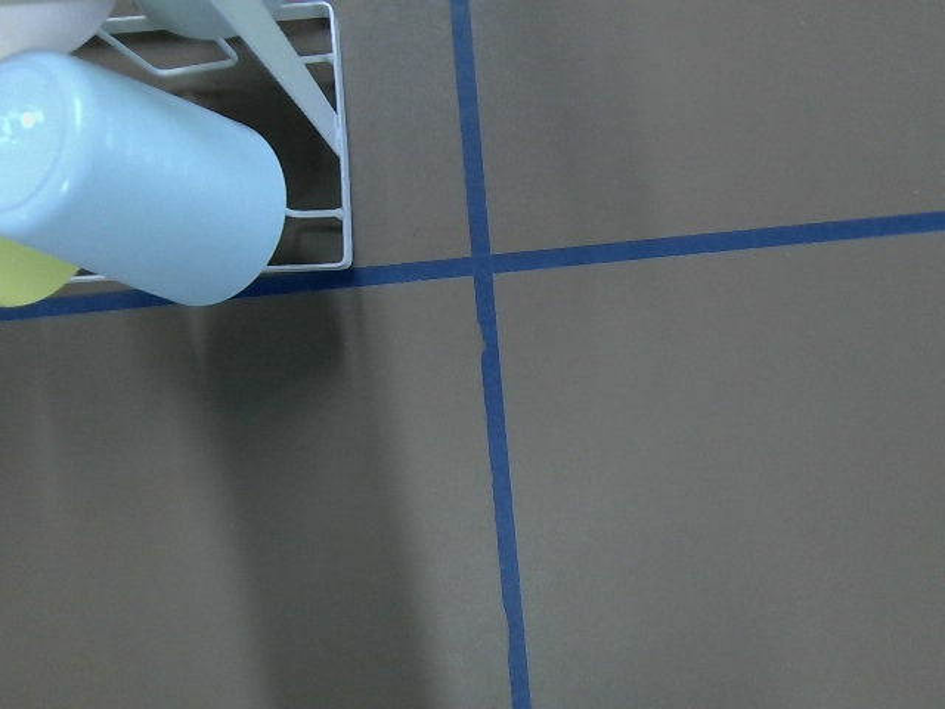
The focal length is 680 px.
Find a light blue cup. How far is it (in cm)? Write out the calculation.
Pixel: (149, 191)
Edges: (93, 271), (162, 91)
Apparent span = sqrt((162 - 93)^2 + (271 - 91)^2) = 193 px
Actual span: about 6.2 cm
Depth = focal length * actual span / apparent span = 680 * 6.2 / 193 = 21.8 cm
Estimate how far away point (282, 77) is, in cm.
25.0
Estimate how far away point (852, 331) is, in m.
0.350
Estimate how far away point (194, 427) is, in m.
0.355
